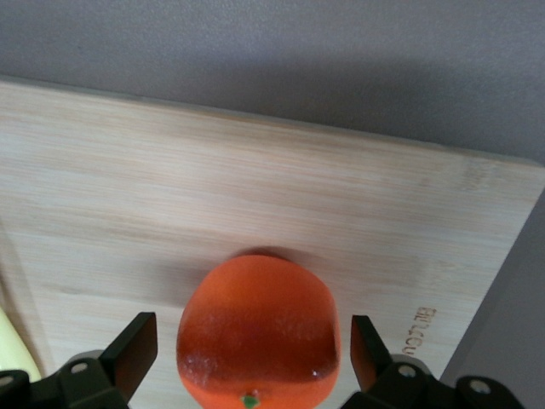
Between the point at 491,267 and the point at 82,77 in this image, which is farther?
the point at 491,267

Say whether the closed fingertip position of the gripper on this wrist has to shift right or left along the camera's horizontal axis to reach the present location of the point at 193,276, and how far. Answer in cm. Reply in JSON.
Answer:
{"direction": "left", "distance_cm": 3.3}

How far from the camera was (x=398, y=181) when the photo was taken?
0.487ft

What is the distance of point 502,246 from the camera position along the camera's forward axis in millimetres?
161

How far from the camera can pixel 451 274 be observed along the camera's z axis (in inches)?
6.64

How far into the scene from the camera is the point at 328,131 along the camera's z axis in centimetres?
14.4

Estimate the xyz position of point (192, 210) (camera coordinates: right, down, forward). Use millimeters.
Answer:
(-40, 1, 158)

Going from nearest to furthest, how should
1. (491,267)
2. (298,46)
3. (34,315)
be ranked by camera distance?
1. (298,46)
2. (491,267)
3. (34,315)

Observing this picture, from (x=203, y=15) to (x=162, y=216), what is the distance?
0.090m

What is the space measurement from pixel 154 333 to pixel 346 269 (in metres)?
0.097

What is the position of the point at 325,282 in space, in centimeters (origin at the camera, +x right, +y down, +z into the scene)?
(2.7, 3.9, 17.3)

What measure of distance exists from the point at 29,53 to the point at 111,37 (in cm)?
3.8

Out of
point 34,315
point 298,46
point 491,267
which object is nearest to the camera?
point 298,46

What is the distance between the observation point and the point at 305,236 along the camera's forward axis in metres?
0.162

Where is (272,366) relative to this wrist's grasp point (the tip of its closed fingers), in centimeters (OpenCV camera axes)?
(1.0, -0.4, -4.3)

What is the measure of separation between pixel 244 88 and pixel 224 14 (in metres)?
0.030

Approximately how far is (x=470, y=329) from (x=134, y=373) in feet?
0.625

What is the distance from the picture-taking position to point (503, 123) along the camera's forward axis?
0.149 meters

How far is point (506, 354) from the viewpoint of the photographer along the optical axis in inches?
8.26

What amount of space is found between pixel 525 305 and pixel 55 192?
264 mm

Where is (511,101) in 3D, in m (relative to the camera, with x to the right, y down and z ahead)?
(0.105, -0.047, 0.145)

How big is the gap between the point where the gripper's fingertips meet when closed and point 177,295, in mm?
49

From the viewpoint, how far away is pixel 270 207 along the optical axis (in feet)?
0.512

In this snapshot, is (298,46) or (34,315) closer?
(298,46)

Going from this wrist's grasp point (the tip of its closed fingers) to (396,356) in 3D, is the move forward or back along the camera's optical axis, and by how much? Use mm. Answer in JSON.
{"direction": "back", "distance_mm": 44}

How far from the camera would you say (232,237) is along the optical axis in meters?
0.164
